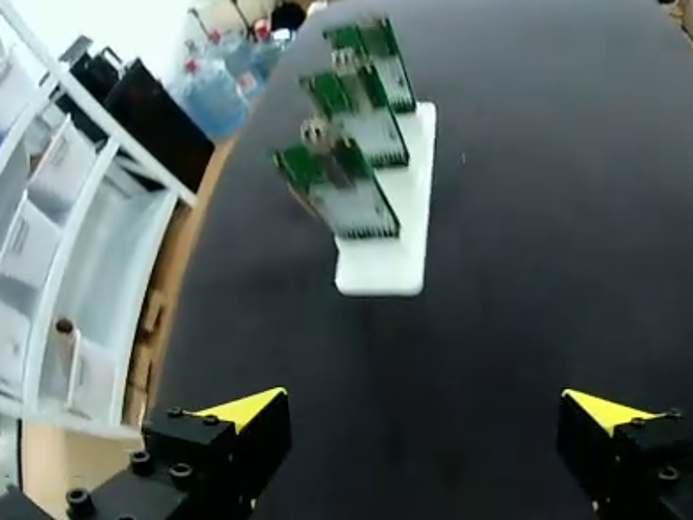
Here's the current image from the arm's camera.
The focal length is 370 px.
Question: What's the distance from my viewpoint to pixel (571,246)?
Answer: I'd say 10.7 inches.

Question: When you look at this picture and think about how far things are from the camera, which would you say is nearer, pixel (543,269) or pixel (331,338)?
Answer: Pixel (543,269) is closest.

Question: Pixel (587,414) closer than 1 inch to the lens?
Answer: No.

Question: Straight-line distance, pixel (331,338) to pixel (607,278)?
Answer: approx 9.5 inches

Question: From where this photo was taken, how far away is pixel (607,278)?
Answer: It's about 9.7 inches away.

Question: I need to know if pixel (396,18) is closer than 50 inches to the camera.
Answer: Yes.

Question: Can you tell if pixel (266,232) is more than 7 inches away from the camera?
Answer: Yes.

